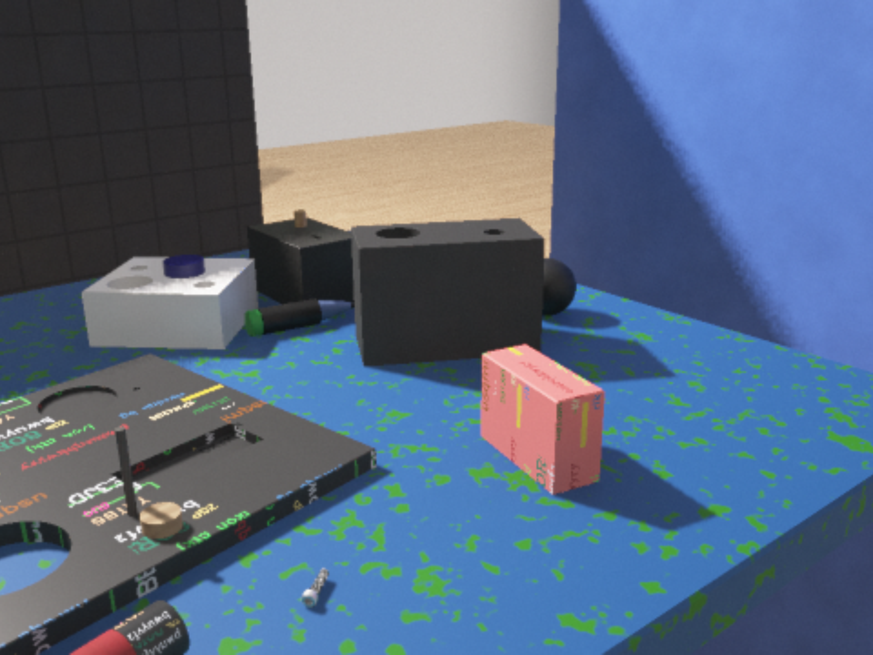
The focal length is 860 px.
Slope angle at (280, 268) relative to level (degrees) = 90 deg
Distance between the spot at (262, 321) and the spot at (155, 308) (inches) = 3in
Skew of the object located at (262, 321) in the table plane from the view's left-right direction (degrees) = 30 deg
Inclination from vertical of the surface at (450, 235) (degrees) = 89 deg
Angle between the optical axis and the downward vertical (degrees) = 70 deg
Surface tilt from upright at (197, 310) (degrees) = 0 deg
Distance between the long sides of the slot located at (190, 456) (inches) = 1in
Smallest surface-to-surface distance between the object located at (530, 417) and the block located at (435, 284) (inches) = 4in
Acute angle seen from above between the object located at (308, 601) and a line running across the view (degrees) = 77 deg
